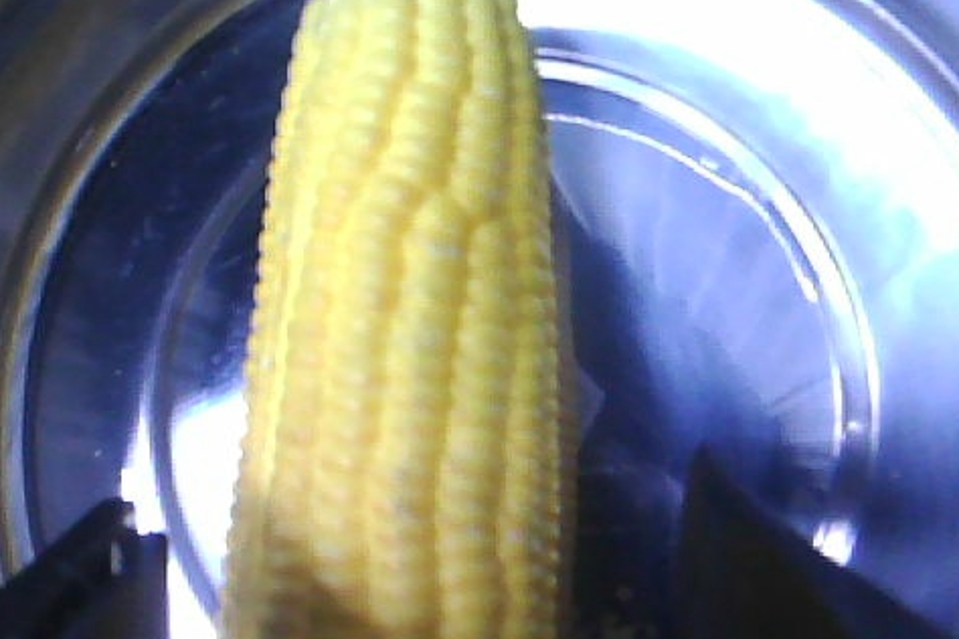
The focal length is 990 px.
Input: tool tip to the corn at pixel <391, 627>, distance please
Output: Close to 0.011 meters.
